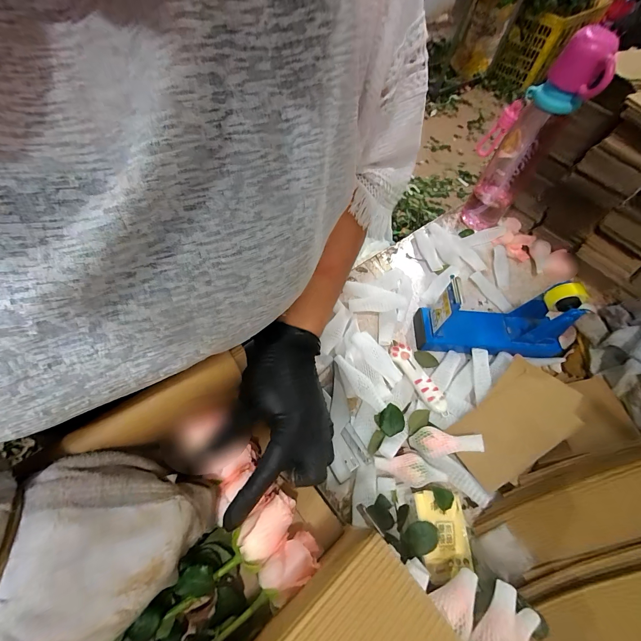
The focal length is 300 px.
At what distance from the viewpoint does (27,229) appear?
0.107m

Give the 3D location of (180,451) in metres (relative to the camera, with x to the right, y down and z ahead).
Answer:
(-0.112, 0.104, 0.242)

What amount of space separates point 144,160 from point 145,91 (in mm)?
23

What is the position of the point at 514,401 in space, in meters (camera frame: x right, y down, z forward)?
(0.248, 0.103, 0.391)

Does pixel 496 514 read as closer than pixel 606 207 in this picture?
Yes

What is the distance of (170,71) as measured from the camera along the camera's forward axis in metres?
0.106

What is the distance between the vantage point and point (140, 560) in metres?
0.162

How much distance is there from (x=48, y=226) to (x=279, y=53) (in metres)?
0.119

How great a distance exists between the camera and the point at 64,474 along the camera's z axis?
162 millimetres

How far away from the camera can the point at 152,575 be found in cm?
16.6

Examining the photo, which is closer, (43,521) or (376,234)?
(43,521)

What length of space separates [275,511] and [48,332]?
0.197 meters

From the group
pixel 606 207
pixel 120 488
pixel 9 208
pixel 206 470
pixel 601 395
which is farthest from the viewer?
pixel 606 207

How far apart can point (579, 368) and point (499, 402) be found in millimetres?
156

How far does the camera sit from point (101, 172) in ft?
0.370

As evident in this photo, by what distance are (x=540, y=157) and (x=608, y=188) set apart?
11.4cm

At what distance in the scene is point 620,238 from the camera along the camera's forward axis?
0.503m

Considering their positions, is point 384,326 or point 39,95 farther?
point 384,326

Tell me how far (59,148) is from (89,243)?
0.121 ft

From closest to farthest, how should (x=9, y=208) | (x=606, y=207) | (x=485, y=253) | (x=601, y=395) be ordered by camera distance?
(x=9, y=208)
(x=601, y=395)
(x=606, y=207)
(x=485, y=253)

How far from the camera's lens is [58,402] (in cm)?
13.8

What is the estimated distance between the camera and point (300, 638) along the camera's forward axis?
0.556ft

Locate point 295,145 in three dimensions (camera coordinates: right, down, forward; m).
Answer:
(-0.012, -0.087, 0.151)
